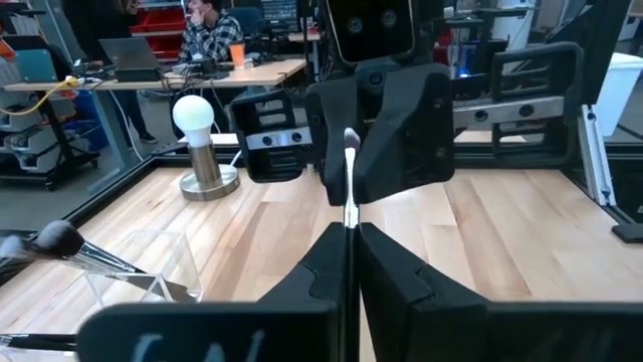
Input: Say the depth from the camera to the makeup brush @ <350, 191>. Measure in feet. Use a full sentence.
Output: Measured from the camera, the makeup brush @ <350, 191> is 0.4 ft away.
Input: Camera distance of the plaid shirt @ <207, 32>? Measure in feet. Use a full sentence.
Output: In camera coordinates, the plaid shirt @ <207, 32> has a depth of 7.7 ft.
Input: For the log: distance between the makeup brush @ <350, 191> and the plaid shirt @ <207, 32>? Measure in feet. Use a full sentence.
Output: The plaid shirt @ <207, 32> lies at a distance from the makeup brush @ <350, 191> of about 8.7 ft.
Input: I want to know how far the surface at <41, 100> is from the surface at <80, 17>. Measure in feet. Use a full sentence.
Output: Taking depth into account, the surface at <41, 100> and the surface at <80, 17> are 2.0 ft apart.
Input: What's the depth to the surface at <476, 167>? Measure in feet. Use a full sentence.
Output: Along the camera's viewing axis, the surface at <476, 167> is 1.8 ft out.
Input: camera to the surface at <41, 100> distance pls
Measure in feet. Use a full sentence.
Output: The depth of the surface at <41, 100> is 6.7 ft.
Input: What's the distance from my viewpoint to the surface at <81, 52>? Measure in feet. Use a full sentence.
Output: The surface at <81, 52> lies at roughly 7.0 ft from the camera.
